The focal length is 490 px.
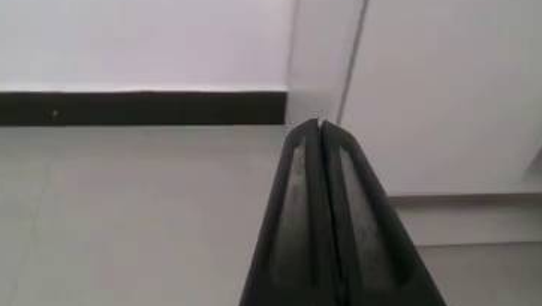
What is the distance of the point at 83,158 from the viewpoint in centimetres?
68.0

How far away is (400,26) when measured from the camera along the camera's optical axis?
1.232 feet

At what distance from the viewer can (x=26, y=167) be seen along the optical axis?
2.180 feet

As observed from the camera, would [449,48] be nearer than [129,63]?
Yes

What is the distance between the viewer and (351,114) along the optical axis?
1.450ft

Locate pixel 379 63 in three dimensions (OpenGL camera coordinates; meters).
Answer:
(0.089, 0.073, -0.401)

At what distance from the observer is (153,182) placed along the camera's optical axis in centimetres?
66.5

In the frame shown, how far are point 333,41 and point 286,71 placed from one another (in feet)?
0.83

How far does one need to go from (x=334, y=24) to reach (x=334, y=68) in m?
0.04

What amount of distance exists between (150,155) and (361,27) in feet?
1.35

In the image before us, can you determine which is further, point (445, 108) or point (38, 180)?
point (38, 180)

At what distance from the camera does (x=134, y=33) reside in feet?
2.07

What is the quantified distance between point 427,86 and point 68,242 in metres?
0.46

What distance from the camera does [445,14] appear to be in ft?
1.22

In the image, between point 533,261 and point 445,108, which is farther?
point 533,261

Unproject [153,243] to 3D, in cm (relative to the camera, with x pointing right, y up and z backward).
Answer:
(-14.6, -11.3, -61.1)

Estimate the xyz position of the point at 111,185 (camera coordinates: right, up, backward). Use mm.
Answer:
(-213, -43, -657)

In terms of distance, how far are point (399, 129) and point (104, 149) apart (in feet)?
1.39

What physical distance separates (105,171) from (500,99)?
496 millimetres

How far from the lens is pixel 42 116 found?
0.70m

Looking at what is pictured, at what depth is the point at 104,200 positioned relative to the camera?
0.64 m
